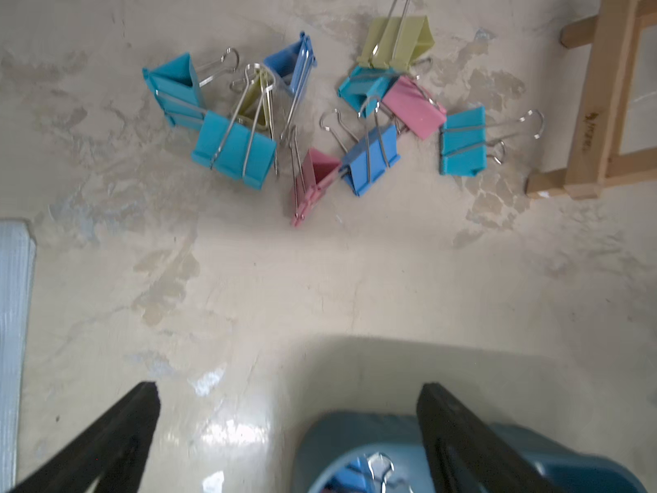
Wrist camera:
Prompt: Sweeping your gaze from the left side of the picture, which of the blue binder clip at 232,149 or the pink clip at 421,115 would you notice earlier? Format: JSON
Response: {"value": "the blue binder clip"}

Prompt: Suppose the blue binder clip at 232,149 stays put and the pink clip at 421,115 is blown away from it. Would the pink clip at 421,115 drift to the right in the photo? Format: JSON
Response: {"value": "yes"}

